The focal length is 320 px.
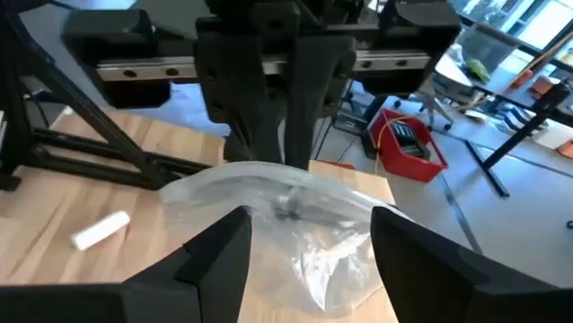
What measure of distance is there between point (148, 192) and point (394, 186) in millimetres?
2002

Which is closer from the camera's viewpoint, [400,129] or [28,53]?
[28,53]

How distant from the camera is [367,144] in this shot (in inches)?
96.53

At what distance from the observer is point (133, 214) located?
0.511 metres

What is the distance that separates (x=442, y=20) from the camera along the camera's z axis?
0.504 ft

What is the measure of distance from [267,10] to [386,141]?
238.6 centimetres

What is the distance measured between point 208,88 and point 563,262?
3227 millimetres

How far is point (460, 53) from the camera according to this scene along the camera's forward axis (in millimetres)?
2479

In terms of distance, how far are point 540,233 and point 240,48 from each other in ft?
10.820

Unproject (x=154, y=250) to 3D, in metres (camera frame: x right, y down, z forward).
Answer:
(-0.205, 0.137, 0.483)

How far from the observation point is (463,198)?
8.287 ft

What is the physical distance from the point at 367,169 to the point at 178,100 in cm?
138.2

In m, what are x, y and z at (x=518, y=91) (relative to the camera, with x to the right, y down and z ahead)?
(1.785, -0.540, 2.423)

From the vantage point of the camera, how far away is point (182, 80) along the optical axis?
16.4 cm

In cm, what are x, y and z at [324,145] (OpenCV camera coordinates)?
(27.7, -11.2, 227.5)

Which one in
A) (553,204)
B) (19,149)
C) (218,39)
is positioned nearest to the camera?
(218,39)

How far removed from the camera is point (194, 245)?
75mm

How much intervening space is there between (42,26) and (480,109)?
4432mm

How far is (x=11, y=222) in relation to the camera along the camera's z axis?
0.432m

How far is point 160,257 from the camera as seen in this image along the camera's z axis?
47.9 centimetres

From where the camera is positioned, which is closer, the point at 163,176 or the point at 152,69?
the point at 152,69

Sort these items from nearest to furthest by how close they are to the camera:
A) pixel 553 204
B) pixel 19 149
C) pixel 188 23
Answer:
pixel 19 149 → pixel 188 23 → pixel 553 204

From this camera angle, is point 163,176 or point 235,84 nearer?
point 235,84
